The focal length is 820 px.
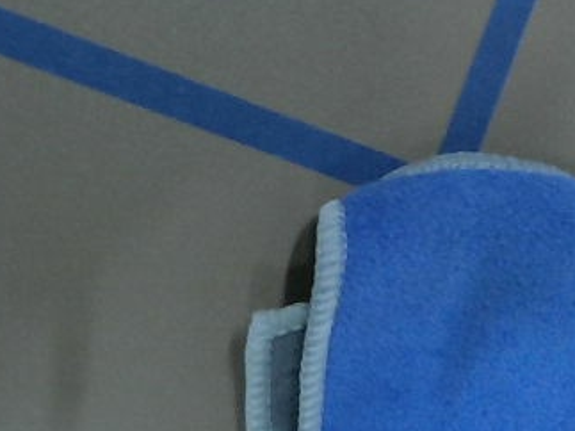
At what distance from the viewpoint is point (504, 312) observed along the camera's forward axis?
20.1cm

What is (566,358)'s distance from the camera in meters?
0.208

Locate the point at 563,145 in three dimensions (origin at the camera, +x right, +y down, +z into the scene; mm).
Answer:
(70, -18, 217)

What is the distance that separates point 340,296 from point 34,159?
0.250 ft

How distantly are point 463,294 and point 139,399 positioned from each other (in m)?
0.080

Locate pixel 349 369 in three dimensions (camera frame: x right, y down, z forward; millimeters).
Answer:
(14, 36, 196)

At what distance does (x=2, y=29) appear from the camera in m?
0.177

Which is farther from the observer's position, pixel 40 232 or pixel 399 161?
pixel 399 161

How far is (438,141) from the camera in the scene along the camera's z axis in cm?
20.8

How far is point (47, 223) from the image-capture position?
0.184 metres

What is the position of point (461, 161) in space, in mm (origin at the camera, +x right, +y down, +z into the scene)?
(41, -13, 198)

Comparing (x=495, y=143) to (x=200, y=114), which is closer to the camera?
(x=200, y=114)

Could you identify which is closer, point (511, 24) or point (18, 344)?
point (18, 344)

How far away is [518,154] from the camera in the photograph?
214 millimetres

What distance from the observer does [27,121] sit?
181 millimetres

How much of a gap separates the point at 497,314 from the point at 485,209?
26 mm

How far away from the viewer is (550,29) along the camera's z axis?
0.697ft

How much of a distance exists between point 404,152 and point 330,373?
0.057 metres

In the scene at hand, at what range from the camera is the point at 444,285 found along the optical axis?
0.641ft

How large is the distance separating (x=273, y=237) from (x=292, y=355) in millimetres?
28

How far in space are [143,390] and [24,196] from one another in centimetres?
5.4
